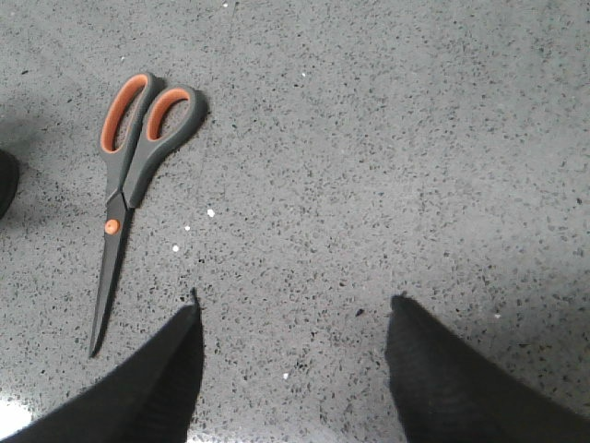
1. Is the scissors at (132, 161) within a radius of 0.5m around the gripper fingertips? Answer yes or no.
yes
